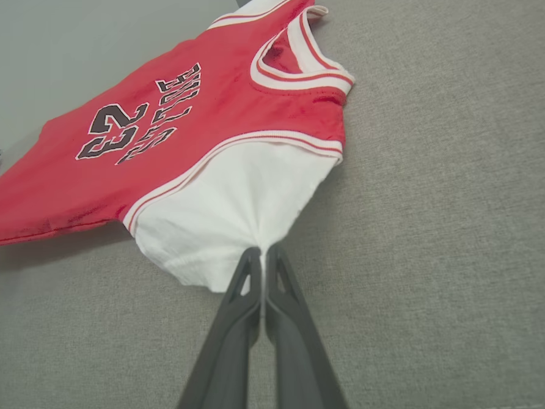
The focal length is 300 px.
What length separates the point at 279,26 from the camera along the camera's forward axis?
0.314m

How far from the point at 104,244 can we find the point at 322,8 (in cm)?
30.9

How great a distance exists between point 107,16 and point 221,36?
0.559 meters

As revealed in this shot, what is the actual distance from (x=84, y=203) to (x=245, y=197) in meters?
0.155

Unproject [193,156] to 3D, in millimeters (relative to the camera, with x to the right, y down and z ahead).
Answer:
(-59, -36, 224)

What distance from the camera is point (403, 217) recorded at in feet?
0.560

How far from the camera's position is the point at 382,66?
0.240 meters

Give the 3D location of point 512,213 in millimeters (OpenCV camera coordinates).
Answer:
(120, 4, 153)

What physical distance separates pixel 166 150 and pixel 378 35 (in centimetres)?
20.4

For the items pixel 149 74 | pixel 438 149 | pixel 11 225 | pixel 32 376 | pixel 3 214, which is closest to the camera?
pixel 438 149

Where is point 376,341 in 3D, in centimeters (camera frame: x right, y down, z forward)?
(5.1, 6.7, 14.5)

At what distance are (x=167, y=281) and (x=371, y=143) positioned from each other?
0.165 meters

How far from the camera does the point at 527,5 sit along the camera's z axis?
8.96 inches

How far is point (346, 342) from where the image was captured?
5.88 inches

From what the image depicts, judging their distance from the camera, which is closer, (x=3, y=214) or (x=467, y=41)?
(x=467, y=41)

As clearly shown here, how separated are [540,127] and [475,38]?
9.2cm

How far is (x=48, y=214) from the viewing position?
0.767 ft

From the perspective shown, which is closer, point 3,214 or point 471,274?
point 471,274

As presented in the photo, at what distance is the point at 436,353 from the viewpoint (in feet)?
0.440

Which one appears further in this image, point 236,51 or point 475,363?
point 236,51

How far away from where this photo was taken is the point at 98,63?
0.796 metres

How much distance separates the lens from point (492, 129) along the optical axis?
179mm

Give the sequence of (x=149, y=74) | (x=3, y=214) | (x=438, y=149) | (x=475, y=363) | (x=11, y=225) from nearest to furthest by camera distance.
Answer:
(x=475, y=363) → (x=438, y=149) → (x=11, y=225) → (x=3, y=214) → (x=149, y=74)
